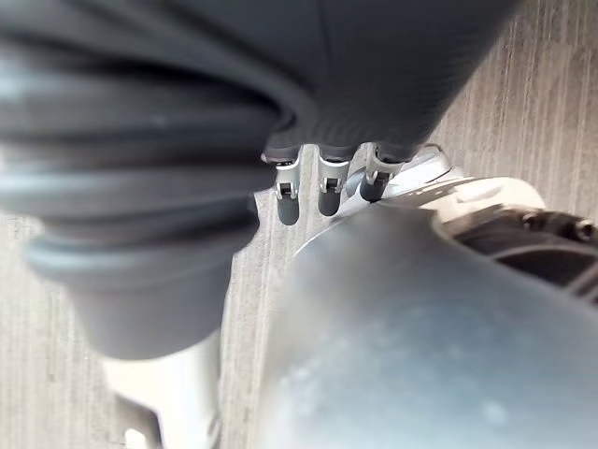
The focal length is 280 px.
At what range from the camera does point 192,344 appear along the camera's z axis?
0.234ft

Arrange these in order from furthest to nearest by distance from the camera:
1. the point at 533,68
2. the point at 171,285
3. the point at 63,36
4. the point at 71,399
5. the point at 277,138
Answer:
1. the point at 71,399
2. the point at 533,68
3. the point at 277,138
4. the point at 171,285
5. the point at 63,36

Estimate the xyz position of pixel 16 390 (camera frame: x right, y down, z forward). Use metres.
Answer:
(-0.730, 0.411, 0.730)

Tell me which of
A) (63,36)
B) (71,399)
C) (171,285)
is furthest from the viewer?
(71,399)

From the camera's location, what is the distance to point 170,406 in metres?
0.098

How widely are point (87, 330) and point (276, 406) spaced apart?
51 millimetres

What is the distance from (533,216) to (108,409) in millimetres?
931

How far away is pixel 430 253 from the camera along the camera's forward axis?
0.116 metres

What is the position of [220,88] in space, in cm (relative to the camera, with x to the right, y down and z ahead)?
(-1.5, -3.1, 5.9)

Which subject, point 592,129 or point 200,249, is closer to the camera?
point 200,249

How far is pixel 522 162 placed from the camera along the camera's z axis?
56.0 cm

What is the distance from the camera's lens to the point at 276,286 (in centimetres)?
63.6

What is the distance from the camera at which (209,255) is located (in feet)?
0.241

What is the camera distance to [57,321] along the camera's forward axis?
2.244 feet

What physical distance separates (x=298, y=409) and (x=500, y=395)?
4.6cm

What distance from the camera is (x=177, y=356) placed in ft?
0.224

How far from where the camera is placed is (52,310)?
68.1cm

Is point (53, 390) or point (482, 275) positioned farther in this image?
point (53, 390)

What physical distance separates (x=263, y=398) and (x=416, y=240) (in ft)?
0.304

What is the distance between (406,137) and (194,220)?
7.9cm

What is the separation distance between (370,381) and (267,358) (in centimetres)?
4.9

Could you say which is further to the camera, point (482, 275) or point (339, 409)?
point (482, 275)

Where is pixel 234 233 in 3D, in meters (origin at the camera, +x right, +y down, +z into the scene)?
(-0.016, -0.001, 0.078)
